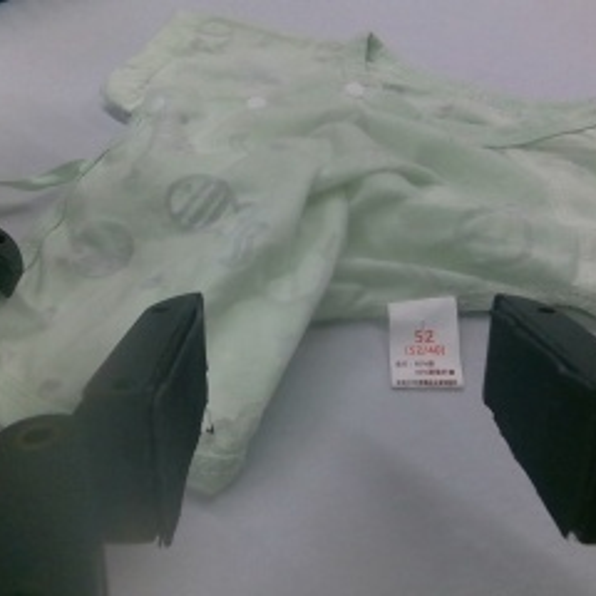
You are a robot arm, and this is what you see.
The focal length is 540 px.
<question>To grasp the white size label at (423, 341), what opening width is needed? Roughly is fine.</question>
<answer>0.02 m</answer>
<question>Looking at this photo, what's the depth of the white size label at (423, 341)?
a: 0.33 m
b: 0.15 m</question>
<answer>b</answer>
